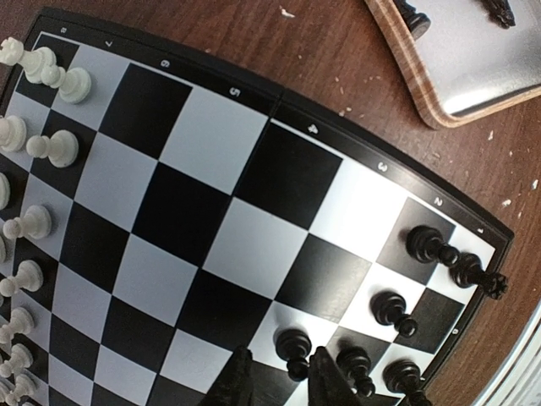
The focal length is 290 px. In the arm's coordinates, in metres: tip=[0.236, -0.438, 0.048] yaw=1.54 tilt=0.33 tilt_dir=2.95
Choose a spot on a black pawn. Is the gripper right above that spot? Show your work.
Black pawn: at (293, 344)
Going straight down, the gripper lands at: (278, 331)
Gap right in the image ≈ 0.005 m
Gap up in the image ≈ -0.005 m
Image right, in the arm's axes = (cos(yaw), sin(yaw)) = (cos(1.54), sin(1.54)) = (0.031, 1.000)
Image up, in the arm's axes = (-sin(yaw), cos(yaw)) = (-1.000, 0.031)
Move = gap right × image right + gap up × image up = 0.005 × (0.031, 1.000) + (-0.005) × (-1.000, 0.031) = (0.005, 0.005) m
Target = tip + move = (0.236, -0.438) + (0.005, 0.005) = (0.241, -0.433) m
Length of the move = √(0.005² + 0.005²) = 0.007 m
Lined up (within 0.02 m)? 0.007 < 0.02, so yes
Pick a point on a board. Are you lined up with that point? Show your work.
Board: at (228, 213)
Going straight down, the gripper lands at: (278, 331)
Gap right in the image ≈ -0.020 m
Gap up in the image ≈ 0.050 m
Image right, in the arm's axes = (cos(yaw), sin(yaw)) = (cos(1.54), sin(1.54)) = (0.031, 1.000)
Image up, in the arm's axes = (-sin(yaw), cos(yaw)) = (-1.000, 0.031)
Move = gap right × image right + gap up × image up = -0.020 × (0.031, 1.000) + 0.050 × (-1.000, 0.031) = (-0.051, -0.018) m
Target = tip + move = (0.236, -0.438) + (-0.051, -0.018) = (0.185, -0.456) m
Length of the move = √((-0.051)² + (-0.018)²) = 0.054 m
Lined up (within 0.02 m)? 0.054 ≥ 0.02, so no
